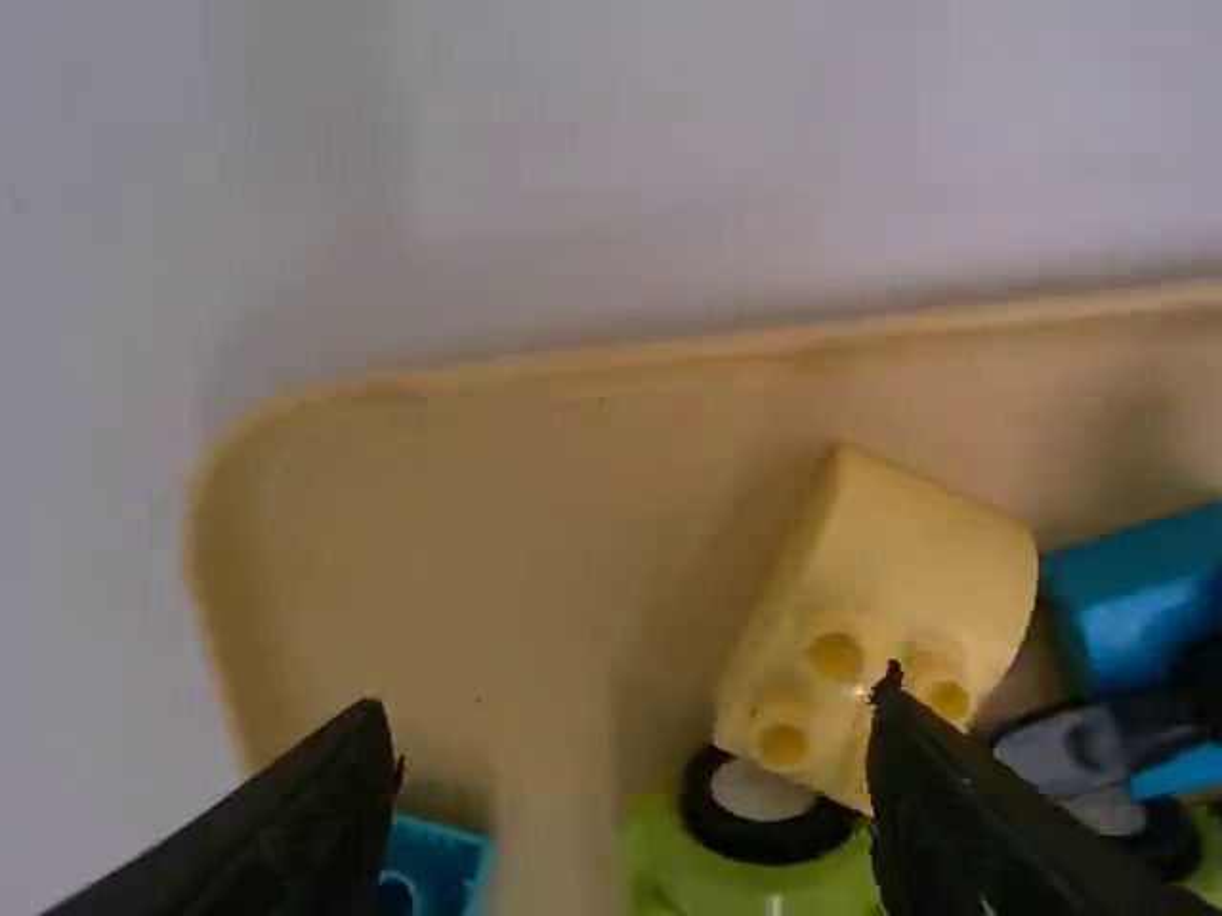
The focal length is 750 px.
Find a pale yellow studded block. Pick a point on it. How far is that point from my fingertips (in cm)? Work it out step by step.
Where the fingertips would meet: pixel (631, 735), depth ≈ 9.5 cm
Pale yellow studded block: pixel (905, 571), depth ≈ 11.3 cm
Forward = object depth - fingertip depth = 11.3 - 9.5 = 1.8 cm
Right of the fingertips ≈ 4.2 cm
Down from the fingertips ≈ -1.8 cm
Total distance = √(forward² + right² + down²) = √(1.8² + 4.2² + (-1.8)²) = 4.9 cm
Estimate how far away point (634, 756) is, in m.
0.14
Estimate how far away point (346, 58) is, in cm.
12.3
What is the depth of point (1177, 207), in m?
0.11
